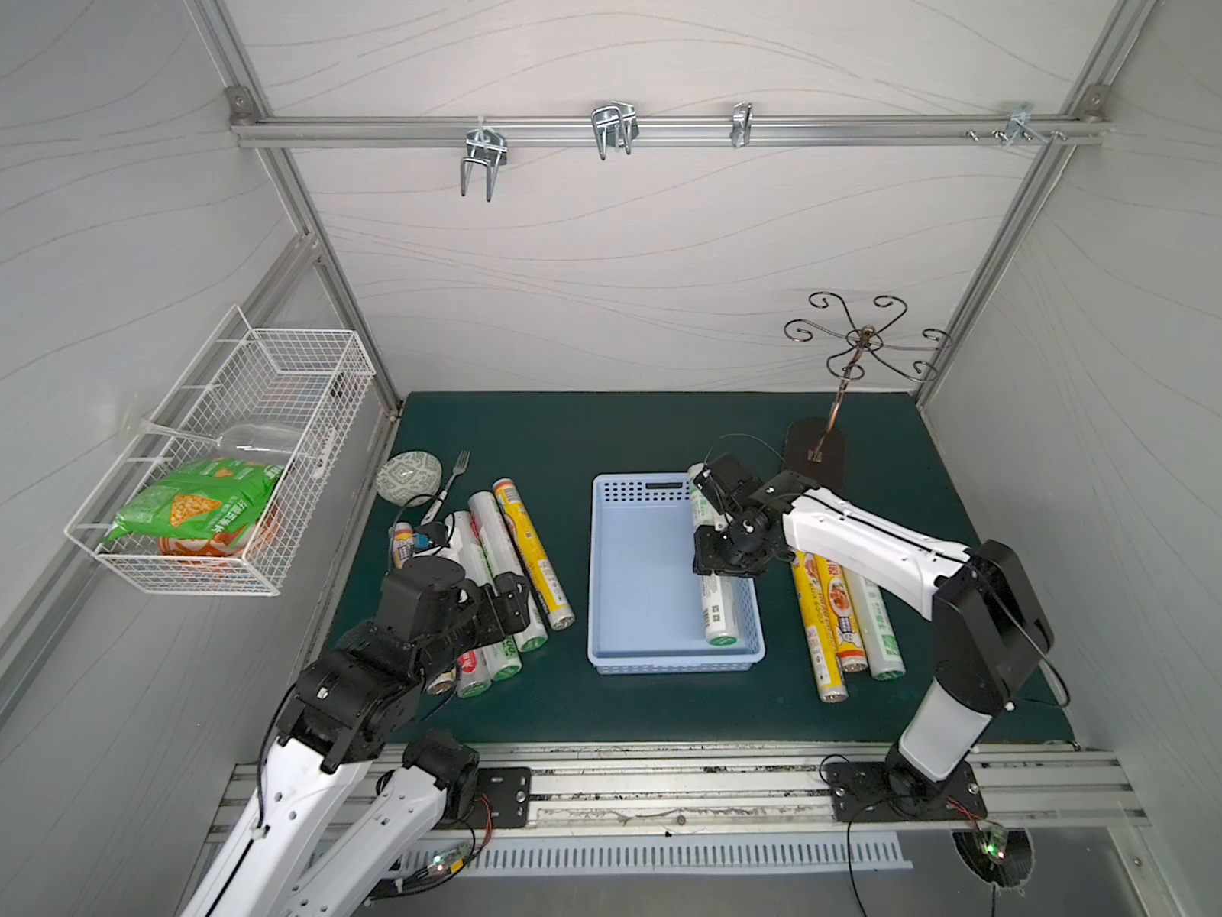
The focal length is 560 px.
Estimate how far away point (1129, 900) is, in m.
0.696
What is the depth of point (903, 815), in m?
0.733
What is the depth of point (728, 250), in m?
0.996
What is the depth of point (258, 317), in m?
0.787
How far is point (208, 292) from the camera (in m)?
0.728
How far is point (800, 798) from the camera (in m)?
0.759
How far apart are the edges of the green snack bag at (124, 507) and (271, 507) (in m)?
0.122
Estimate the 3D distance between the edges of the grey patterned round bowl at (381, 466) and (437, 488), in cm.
11.0
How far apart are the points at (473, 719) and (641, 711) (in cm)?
24.9
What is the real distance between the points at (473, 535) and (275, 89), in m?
0.727
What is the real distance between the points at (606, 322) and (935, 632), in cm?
82.5
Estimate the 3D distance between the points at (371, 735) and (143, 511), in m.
0.325
